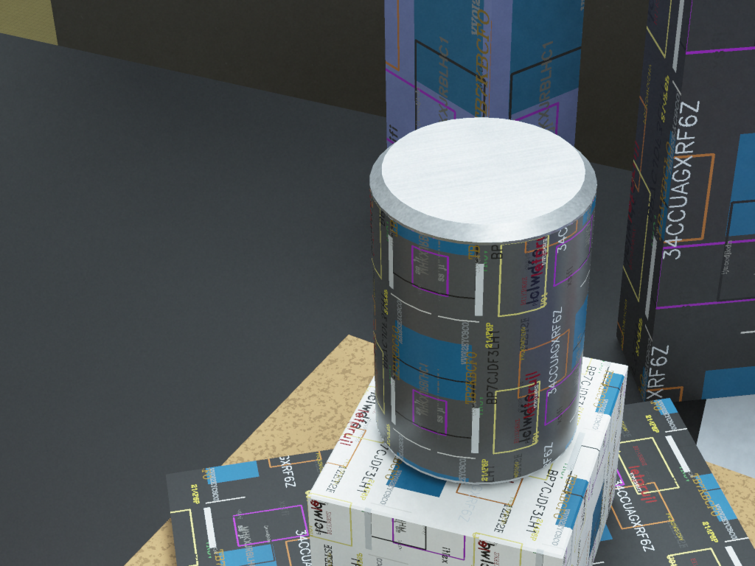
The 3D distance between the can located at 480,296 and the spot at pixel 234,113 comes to 59.6cm.
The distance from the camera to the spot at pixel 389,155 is 48.2cm.
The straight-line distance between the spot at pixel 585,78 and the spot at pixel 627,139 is 6.5cm.
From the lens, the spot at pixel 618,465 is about 62.2cm away.
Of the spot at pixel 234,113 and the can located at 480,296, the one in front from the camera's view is the can located at 480,296.
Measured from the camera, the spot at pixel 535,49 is 80.5cm away.
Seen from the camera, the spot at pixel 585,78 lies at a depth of 123.5cm.
